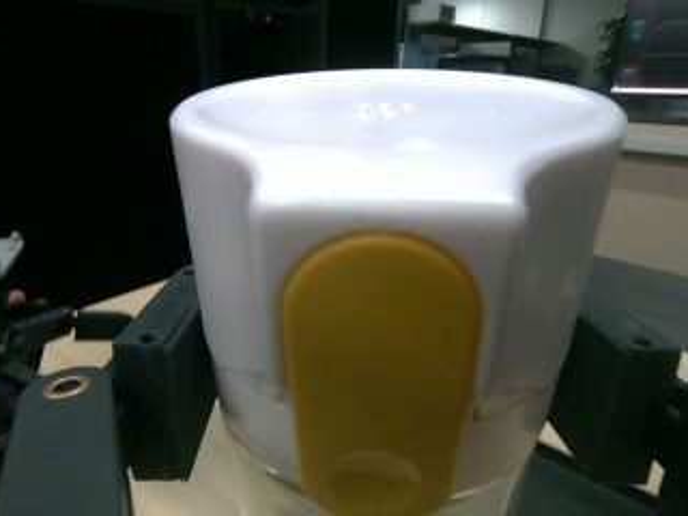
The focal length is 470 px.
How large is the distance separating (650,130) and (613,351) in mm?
1477

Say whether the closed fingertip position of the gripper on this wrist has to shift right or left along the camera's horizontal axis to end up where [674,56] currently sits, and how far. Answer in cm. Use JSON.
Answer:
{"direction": "right", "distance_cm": 96.1}

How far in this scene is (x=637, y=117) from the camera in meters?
1.397

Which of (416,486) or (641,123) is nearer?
(416,486)

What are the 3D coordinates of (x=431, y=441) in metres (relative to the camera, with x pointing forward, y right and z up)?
(0.062, 0.011, -0.024)

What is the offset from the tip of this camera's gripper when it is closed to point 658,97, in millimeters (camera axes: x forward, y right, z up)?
(1337, 952, 494)

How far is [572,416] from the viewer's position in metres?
0.081

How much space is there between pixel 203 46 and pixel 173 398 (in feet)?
0.726

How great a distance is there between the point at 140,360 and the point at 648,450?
80 mm

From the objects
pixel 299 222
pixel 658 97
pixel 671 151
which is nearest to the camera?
pixel 299 222

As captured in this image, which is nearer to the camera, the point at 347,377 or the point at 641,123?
the point at 347,377

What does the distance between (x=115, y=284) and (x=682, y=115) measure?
1.719 meters

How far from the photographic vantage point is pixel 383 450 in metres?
0.062

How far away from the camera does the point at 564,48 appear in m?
3.054

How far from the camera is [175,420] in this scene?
0.235ft

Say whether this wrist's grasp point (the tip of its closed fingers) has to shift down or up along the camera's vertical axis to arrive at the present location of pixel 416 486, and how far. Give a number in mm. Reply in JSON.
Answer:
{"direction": "down", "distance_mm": 25}

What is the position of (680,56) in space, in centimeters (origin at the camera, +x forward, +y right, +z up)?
(139.2, 97.9, 58.6)

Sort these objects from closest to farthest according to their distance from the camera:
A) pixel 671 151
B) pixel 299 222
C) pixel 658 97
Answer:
pixel 299 222 < pixel 671 151 < pixel 658 97

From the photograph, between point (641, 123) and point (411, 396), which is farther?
point (641, 123)

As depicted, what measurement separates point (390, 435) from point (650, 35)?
1.760 m

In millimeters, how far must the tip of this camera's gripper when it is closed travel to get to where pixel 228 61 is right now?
1396

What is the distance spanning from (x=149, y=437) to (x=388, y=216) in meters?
0.053

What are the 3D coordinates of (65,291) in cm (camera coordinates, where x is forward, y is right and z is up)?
(115.4, -70.7, -8.5)

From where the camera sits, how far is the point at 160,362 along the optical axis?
0.227 ft

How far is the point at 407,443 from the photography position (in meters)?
0.062

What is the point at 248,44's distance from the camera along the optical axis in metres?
1.354

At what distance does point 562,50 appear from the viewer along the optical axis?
306.5cm
